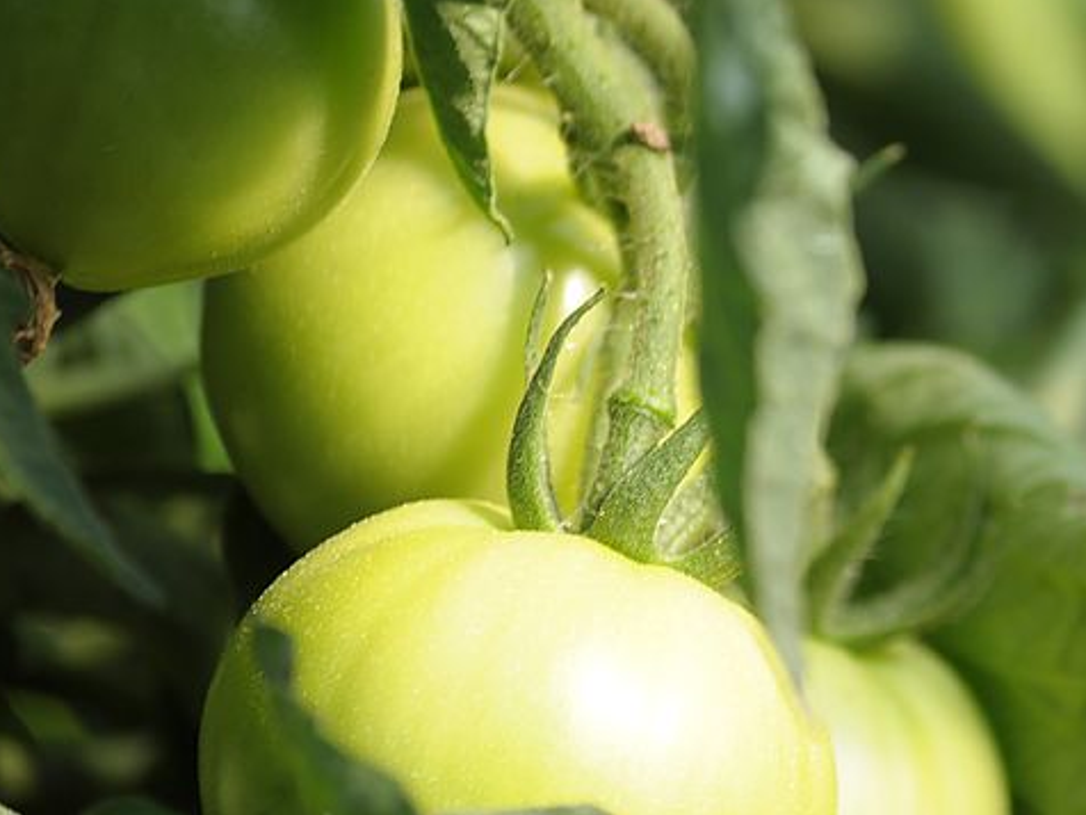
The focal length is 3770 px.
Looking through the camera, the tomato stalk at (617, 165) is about 464 mm away.
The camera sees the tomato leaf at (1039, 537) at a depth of 501 mm.
